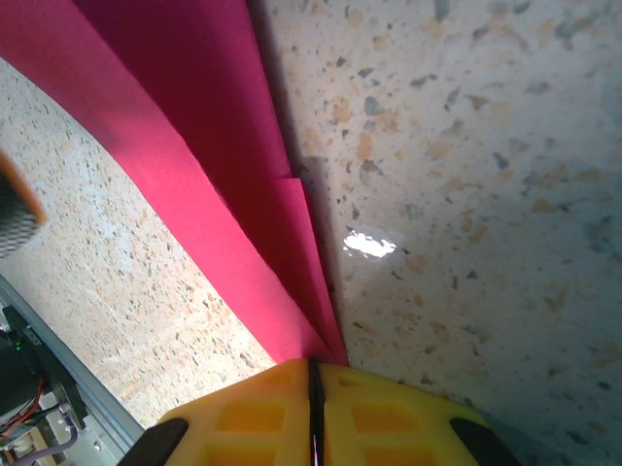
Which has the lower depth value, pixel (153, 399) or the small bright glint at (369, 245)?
The small bright glint at (369, 245)
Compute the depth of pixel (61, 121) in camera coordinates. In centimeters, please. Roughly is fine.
Approximately 14 centimeters
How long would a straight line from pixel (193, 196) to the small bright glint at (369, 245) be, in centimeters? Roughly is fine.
Approximately 5 centimeters
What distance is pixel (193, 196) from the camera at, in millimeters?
Approximately 92 millimeters
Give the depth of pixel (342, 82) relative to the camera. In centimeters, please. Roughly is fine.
Approximately 6 centimeters
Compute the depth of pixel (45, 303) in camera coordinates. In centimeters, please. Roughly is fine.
Approximately 31 centimeters
